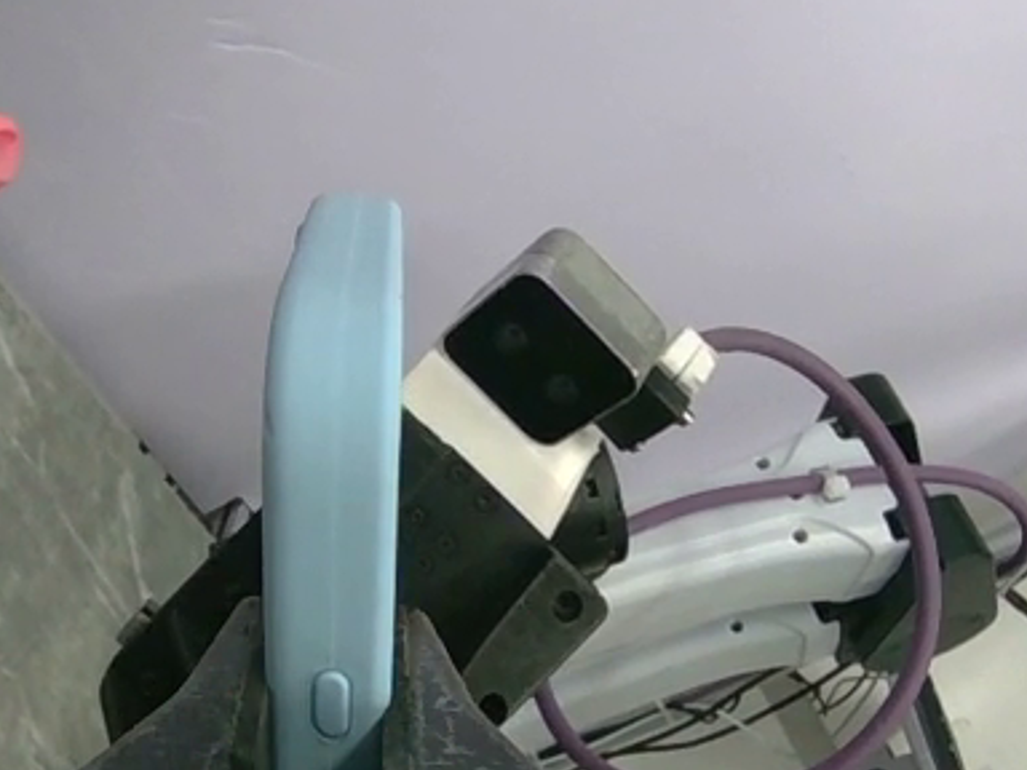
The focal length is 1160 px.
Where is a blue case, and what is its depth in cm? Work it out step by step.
Location: (338, 359)
Endpoints: (265, 657), (390, 661)
Span in pixels = sqrt((390 - 265)^2 + (661 - 657)^2) = 125 px
True span ≈ 1.2 cm
Distance = focal length * true span / span in pixels = 1160 * 1.2 / 125 = 11.1 cm
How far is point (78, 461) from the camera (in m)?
0.684
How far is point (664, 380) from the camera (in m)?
0.288
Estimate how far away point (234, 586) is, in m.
0.276
